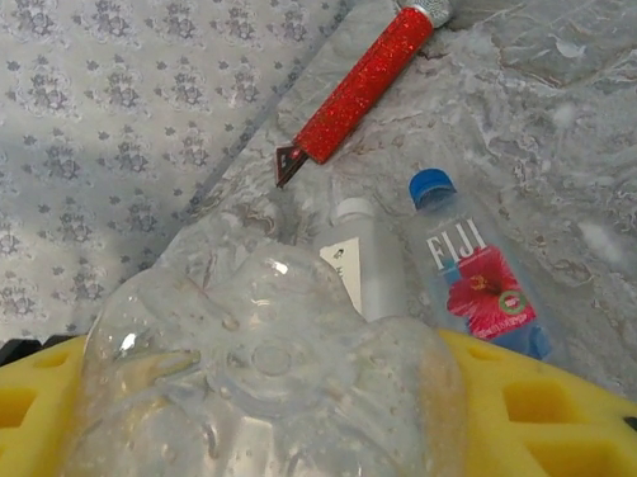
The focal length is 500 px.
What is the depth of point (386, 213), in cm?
42.8
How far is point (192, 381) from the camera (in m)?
0.07
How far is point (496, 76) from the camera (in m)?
0.43
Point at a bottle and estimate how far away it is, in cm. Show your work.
Pixel: (482, 296)
Edges: (430, 295), (512, 255)
Span in pixels = √((512 - 430)² + (295 - 255)²) = 91 px
Actual span ≈ 5.2 cm
Depth = focal length × actual span / span in pixels = 500 × 5.2 / 91 = 28.6 cm
